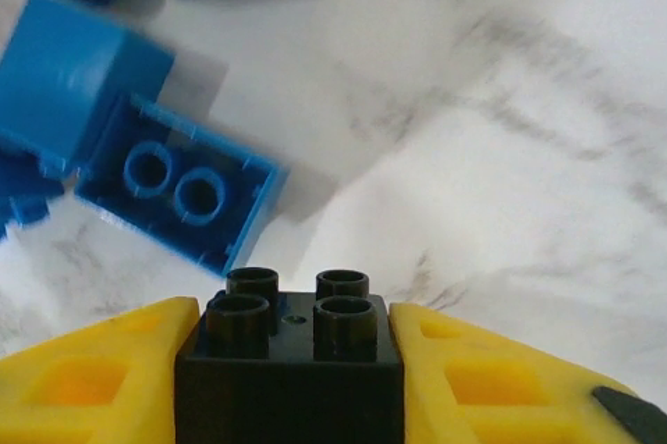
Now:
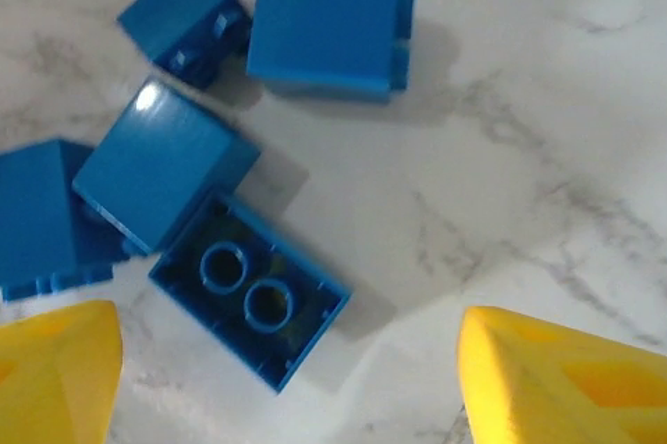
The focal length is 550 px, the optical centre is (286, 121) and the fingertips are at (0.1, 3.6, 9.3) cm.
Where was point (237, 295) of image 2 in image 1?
[166, 194]
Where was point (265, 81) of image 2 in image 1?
out of view
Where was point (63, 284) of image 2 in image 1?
out of view
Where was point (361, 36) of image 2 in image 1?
out of view
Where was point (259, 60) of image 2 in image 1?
out of view
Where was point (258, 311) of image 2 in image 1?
[189, 204]
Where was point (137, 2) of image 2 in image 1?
out of view
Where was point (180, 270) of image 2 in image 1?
[106, 183]
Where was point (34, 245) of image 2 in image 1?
out of view
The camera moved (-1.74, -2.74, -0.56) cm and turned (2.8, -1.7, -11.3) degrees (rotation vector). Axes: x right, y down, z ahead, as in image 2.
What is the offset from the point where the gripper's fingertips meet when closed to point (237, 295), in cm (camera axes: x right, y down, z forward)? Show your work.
Same point in image 1: (166, 194)
Lens distortion: small
With the camera's turn undone = (166, 194) rotated by (-2.8, 1.7, 11.3) degrees = (168, 197)
Parallax in y = 197 - 295 = -98 px
Pixels from centre = 197 - 121 = 76 px
Depth = (focal length * move down - pixels from centre * move ahead) / parallax = (550 * (-2.74) - 76 * (-0.56)) / (-98) = (-1507 - (-42.56)) / (-98) = -1464.44 / (-98) = 14.9 cm
Right of the camera = (x - centre x) * depth / focal length = (237 - 286) * 14.9 / 550 = -1.3 cm
Down from the camera = (y - centre y) * depth / focal length = (295 - 121) * 14.9 / 550 = 4.7 cm
From the fingertips = (right, down, depth) - fingertips = (-1.3, 4.7, 14.9) - (0.1, 3.6, 9.3) = (-1.4, 1.1, 5.6) cm
Between the fingers? no
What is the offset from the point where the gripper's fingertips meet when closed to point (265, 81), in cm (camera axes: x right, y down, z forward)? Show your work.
Same point in image 1: out of view, so can't triangulate
Estimated depth ~ 15.8 cm
Right of the camera = (x - centre x) * depth / focal length = (265 - 286) * 15.8 / 550 = -0.6 cm
Down from the camera = (y - centre y) * depth / focal length = (81 - 121) * 15.8 / 550 = -1.1 cm
From the fingertips = (right, down, depth) - fingertips = (-0.6, -1.1, 15.8) - (0.1, 3.6, 9.3) = (-0.7, -4.7, 6.5) cm
Between the fingers? no
